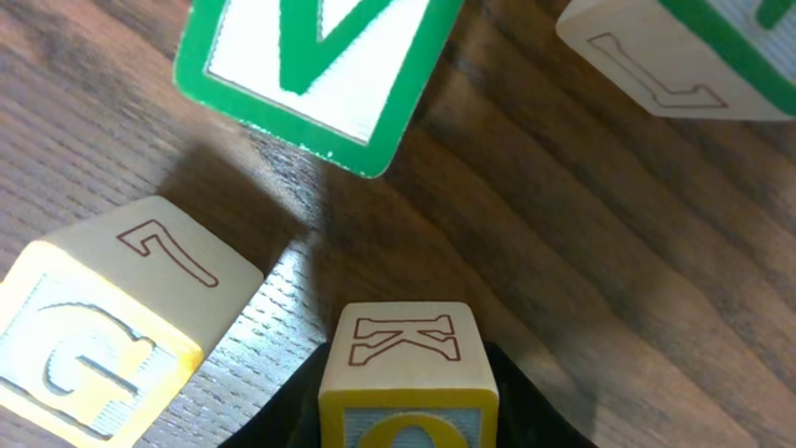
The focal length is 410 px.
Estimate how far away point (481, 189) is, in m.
0.09
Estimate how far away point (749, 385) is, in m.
0.10
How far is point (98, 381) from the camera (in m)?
0.06
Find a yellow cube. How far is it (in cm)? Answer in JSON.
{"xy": [128, 290], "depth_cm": 6.0}
